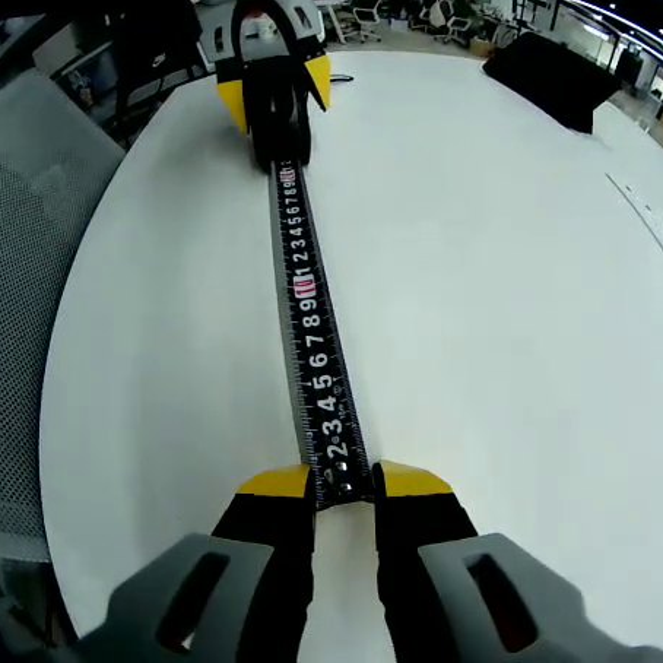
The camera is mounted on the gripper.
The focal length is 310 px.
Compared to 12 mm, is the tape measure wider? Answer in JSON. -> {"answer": true}
